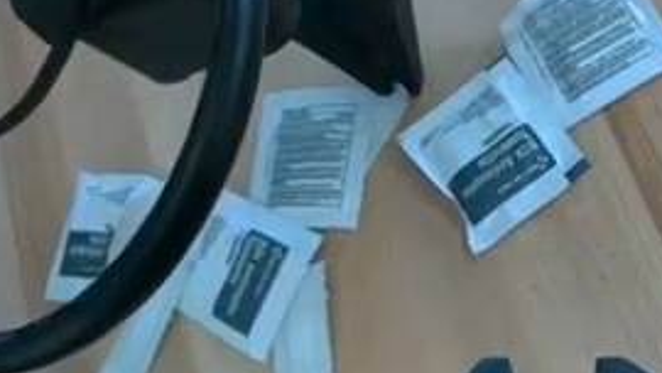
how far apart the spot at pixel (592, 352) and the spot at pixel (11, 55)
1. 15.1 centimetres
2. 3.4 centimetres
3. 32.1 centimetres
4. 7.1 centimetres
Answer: 3
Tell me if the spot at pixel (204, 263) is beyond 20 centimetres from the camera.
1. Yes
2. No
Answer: 1
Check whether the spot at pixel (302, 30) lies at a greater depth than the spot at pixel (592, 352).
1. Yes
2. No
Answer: 1
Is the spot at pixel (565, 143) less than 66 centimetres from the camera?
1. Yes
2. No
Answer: 1
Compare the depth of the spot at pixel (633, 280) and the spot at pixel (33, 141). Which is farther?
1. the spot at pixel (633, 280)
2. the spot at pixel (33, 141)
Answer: 2
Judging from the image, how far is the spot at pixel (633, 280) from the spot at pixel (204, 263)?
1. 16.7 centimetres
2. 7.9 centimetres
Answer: 1
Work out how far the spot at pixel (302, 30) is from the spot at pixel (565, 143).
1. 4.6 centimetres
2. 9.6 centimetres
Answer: 2
